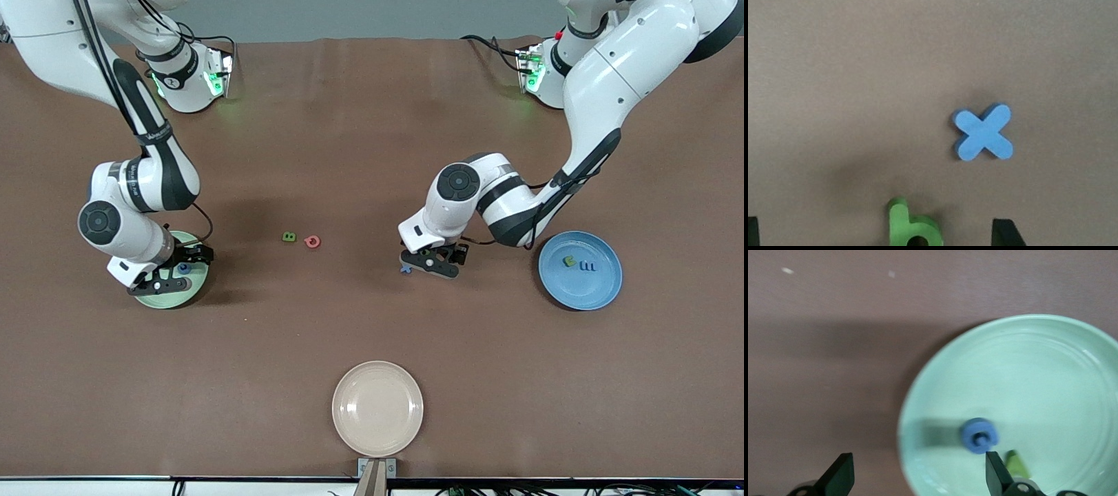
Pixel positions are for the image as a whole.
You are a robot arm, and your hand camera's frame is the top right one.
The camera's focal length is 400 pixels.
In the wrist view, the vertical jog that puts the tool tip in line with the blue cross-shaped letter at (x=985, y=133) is 4 cm up.
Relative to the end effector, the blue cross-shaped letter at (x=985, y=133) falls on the right.
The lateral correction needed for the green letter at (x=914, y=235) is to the right.
